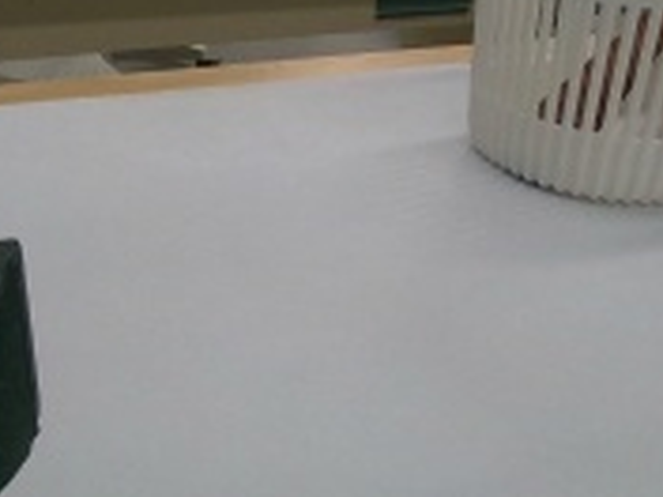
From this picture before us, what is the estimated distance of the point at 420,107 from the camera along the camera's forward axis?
433 mm

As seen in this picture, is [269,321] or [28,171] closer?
[269,321]

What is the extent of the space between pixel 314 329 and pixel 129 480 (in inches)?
3.09

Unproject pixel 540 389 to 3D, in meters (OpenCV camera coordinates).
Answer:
(0.060, 0.041, 0.238)

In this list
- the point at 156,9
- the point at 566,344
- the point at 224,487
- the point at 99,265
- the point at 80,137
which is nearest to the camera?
the point at 224,487

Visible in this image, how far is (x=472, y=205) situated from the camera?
338mm

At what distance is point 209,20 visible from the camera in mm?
1495

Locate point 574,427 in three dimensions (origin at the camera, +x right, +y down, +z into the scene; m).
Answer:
(0.066, 0.049, 0.225)

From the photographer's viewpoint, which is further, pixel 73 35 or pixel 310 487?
pixel 73 35

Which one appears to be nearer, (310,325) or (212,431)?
(212,431)

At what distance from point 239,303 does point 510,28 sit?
0.161 meters

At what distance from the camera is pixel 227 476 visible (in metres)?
0.205

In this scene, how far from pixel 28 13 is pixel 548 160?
1.245m

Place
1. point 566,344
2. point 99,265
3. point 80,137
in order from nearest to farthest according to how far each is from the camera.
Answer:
1. point 566,344
2. point 99,265
3. point 80,137

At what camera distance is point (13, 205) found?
323 mm

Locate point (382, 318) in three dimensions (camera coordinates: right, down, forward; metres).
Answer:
(0.016, 0.022, 0.265)

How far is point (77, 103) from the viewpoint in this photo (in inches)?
16.46

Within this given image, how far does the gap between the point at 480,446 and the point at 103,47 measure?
1374mm

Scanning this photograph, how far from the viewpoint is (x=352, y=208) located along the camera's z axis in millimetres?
329

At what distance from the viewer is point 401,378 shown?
0.240 m

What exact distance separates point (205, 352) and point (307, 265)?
0.060 metres

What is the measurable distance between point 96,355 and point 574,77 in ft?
0.678

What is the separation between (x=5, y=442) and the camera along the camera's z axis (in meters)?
0.087
